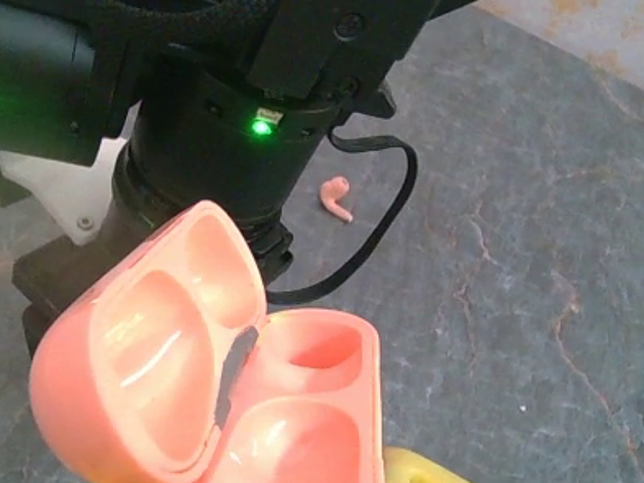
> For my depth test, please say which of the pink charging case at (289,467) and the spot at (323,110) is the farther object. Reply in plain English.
The spot at (323,110) is more distant.
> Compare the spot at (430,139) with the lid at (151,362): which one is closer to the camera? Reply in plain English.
Looks like the lid at (151,362).
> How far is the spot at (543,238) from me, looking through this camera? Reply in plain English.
Its depth is about 47.9 centimeters.
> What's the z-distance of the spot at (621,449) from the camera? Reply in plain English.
Somewhere near 37.3 centimeters.
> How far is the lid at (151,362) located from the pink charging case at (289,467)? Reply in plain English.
Estimated: 2.1 centimeters.
